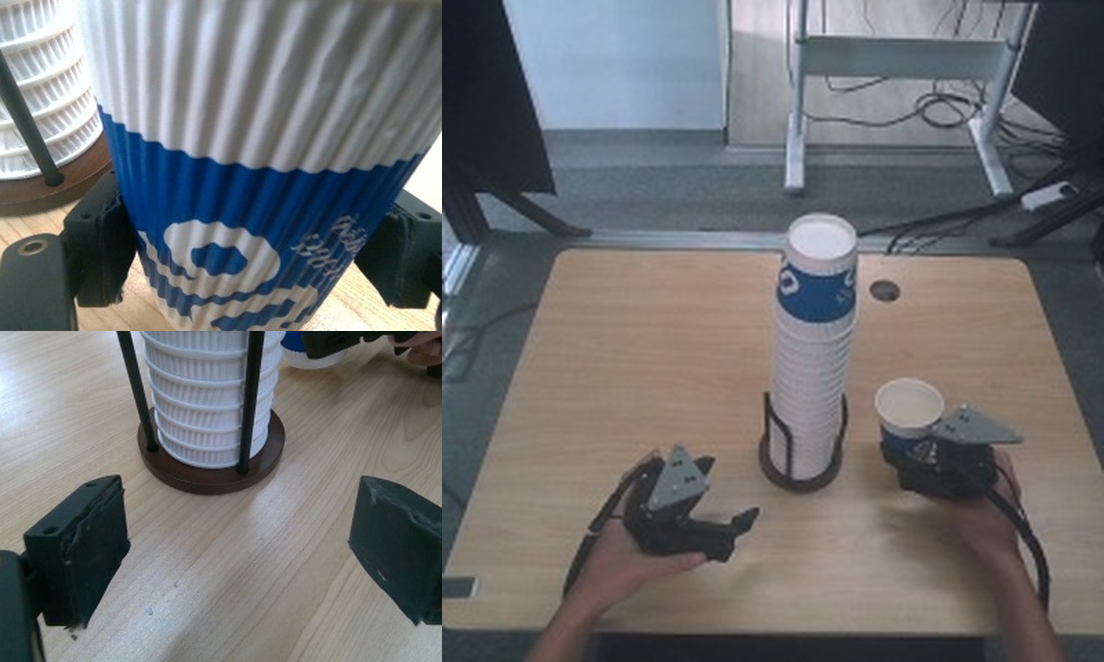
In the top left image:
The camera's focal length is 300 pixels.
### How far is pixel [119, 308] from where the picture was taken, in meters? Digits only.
0.116

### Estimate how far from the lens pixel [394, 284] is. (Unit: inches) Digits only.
2.9

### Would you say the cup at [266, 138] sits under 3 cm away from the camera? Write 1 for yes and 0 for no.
0

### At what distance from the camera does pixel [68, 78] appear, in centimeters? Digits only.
12.8

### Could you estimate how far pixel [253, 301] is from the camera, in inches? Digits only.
2.6

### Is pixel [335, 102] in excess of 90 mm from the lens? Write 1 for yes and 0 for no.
0

